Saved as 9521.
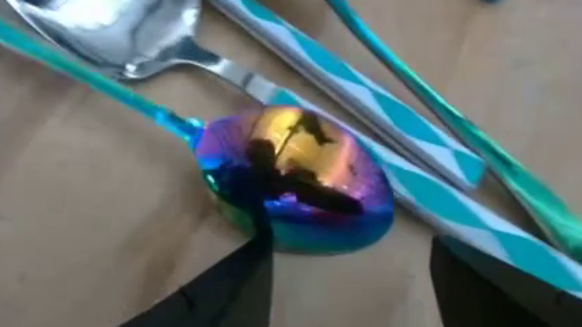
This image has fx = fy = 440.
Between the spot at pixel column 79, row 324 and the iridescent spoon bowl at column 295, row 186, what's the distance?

5.7 centimeters

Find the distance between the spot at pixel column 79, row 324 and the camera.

9.7 centimeters

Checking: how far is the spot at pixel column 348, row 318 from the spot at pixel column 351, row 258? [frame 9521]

1.6 centimeters

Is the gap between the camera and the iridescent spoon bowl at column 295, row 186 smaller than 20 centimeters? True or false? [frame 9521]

true

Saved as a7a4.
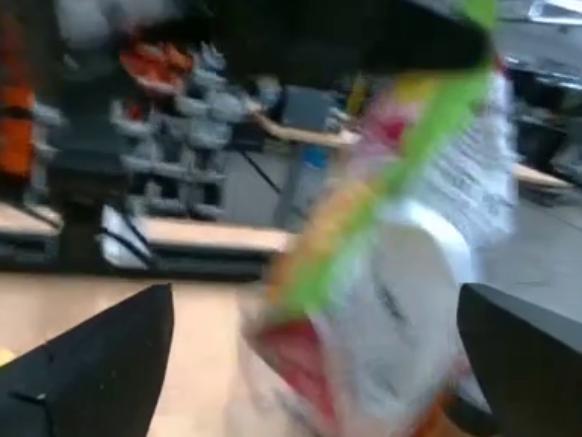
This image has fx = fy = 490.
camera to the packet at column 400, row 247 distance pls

13.1 centimeters

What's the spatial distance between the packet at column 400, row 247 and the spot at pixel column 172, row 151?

213.5 centimeters

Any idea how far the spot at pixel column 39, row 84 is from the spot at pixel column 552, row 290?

360.9 centimeters

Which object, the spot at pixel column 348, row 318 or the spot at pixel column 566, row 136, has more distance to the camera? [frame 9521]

the spot at pixel column 566, row 136

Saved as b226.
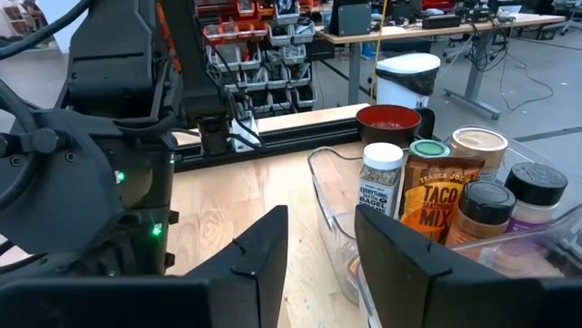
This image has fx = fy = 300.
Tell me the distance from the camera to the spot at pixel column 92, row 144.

14.9 centimeters

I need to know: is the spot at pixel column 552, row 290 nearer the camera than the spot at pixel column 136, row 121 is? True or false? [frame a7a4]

false

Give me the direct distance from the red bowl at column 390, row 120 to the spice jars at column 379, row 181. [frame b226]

25.7 centimeters

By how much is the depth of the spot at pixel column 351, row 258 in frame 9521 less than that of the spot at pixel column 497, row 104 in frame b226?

260.1 centimeters

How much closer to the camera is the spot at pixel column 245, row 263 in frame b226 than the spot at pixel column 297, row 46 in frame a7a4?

9.6 centimeters

